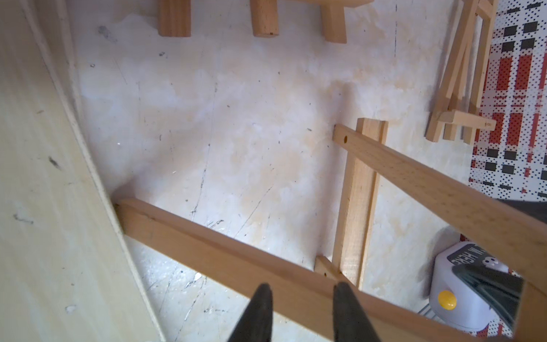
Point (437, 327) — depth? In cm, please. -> ~9.7 centimetres
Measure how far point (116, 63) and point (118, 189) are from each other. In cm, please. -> ~8.1 centimetres
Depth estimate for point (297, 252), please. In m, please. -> ~0.292 metres
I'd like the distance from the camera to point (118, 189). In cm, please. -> ~18.9 centimetres
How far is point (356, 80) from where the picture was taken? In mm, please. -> ~290 millimetres
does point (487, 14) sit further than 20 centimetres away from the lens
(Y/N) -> Y
